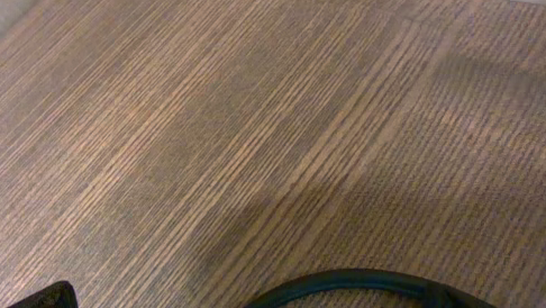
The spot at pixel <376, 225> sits 120 mm from the camera.
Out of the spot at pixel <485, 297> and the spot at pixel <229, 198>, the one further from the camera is the spot at pixel <229, 198>.
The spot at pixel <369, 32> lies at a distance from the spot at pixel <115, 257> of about 143 mm.
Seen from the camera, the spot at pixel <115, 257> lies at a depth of 140 mm.
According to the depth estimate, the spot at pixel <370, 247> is 117 mm from the camera.
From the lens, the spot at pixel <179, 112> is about 170 mm away.
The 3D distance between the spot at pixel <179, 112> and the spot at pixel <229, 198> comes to 55 mm.
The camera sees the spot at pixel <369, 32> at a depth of 163 mm.
